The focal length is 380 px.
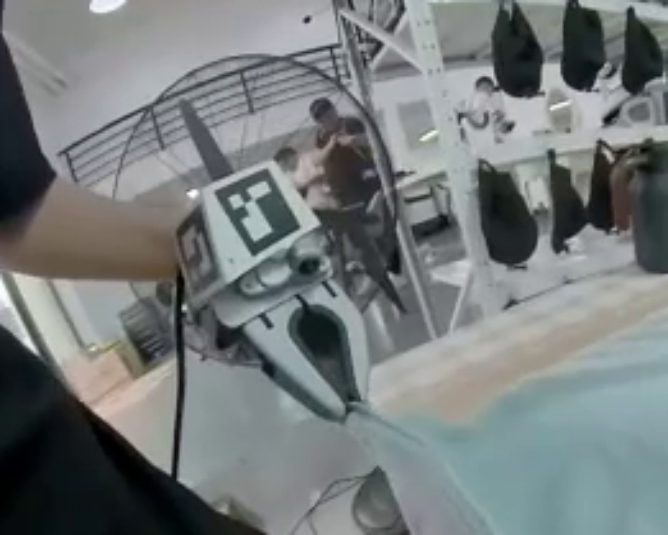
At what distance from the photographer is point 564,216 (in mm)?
934

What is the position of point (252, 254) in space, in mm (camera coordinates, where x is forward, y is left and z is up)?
(299, 56, 10)

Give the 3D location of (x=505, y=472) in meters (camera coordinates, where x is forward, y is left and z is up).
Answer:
(0.232, -0.114, -0.144)

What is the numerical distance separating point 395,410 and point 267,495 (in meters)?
1.565

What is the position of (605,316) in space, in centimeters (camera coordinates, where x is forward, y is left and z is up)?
(43.4, -35.1, -4.4)

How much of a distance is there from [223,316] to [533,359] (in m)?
0.324

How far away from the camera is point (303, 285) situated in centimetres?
33.6

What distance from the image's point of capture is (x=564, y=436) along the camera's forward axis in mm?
239

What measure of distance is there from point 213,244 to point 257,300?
54 millimetres

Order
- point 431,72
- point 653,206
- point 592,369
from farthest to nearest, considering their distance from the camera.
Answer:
point 431,72, point 653,206, point 592,369

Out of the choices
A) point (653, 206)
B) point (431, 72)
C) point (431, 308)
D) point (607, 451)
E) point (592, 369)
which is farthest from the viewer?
point (431, 308)

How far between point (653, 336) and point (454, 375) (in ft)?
0.805

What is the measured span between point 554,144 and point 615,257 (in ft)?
1.342

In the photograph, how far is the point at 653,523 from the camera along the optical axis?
0.430 feet

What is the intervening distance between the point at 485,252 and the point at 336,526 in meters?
1.134

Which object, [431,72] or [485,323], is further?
[431,72]

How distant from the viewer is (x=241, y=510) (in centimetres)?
161.5

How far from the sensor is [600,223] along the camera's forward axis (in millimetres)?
998

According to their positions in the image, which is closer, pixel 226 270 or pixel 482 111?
pixel 226 270

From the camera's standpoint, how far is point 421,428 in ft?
1.173

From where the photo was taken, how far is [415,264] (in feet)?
5.151

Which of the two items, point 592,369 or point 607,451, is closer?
point 607,451

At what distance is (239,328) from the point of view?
1.008 ft
